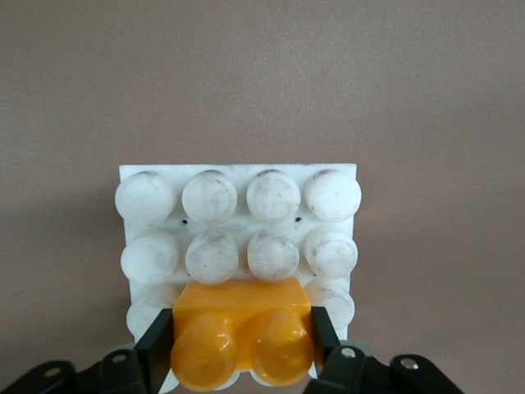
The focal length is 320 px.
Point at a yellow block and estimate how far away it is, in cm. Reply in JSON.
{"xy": [250, 324], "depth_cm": 14.0}
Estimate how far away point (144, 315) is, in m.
0.16
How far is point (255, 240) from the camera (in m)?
0.17
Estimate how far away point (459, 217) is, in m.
0.19
